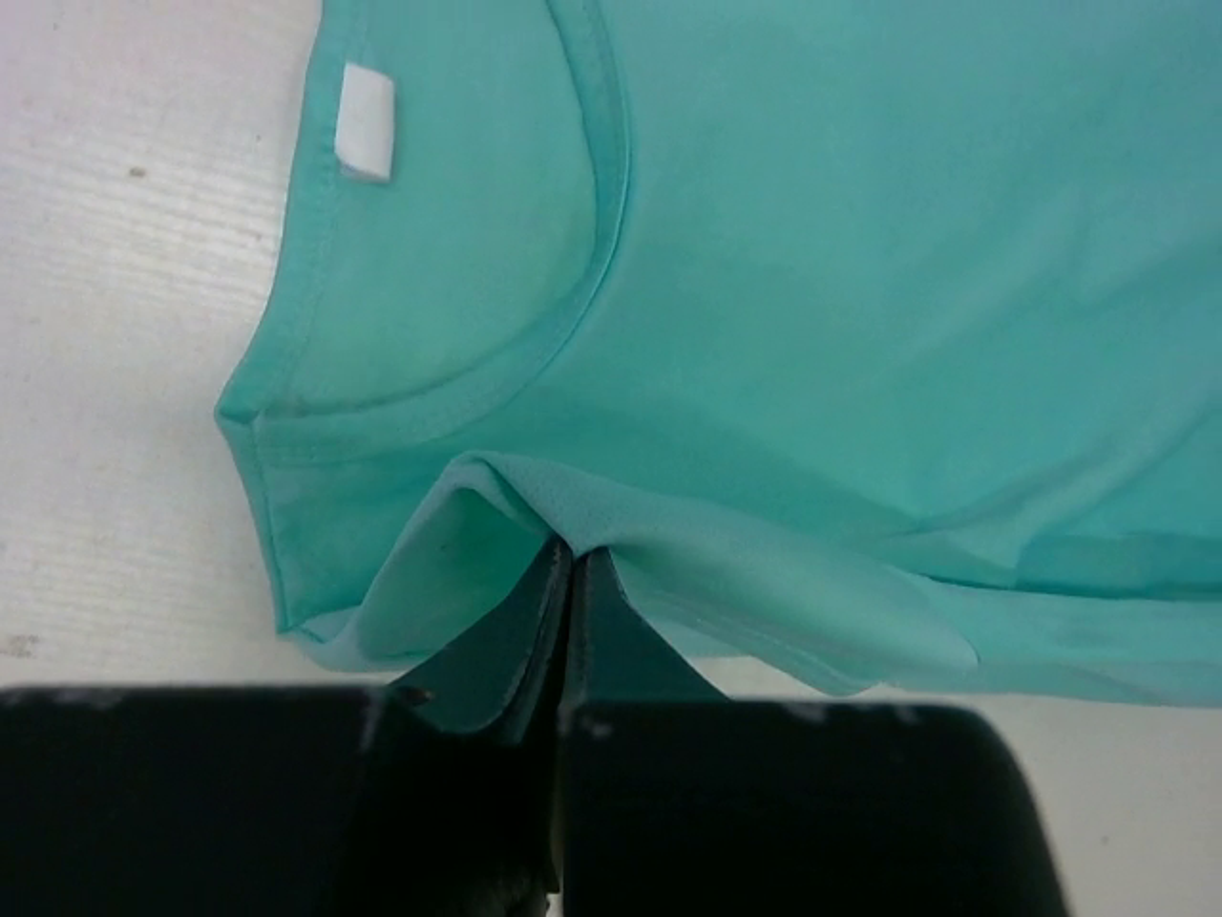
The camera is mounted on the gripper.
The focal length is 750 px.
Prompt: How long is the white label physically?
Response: 0.029 m.

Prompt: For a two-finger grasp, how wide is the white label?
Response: Just about 0.014 m.

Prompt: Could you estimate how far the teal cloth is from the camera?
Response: That's 0.256 m.

